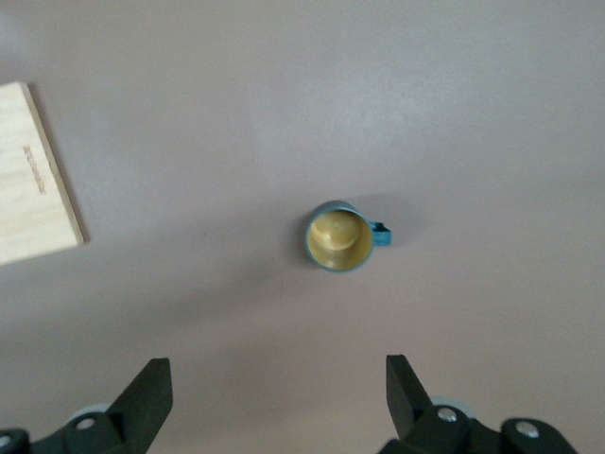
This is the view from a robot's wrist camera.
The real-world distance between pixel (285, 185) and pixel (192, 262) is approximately one hundred eighty-seven millimetres.
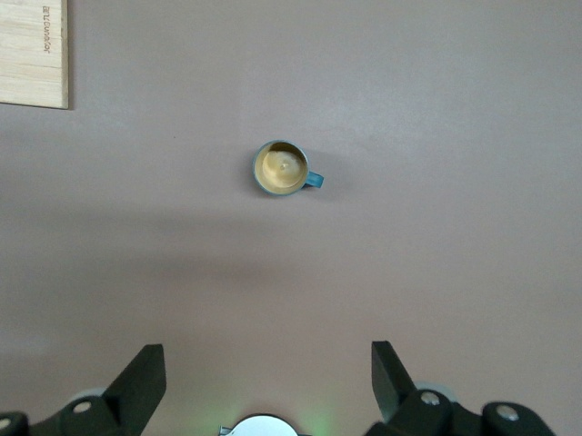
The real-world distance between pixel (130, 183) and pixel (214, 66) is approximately two hundred fifty millimetres.
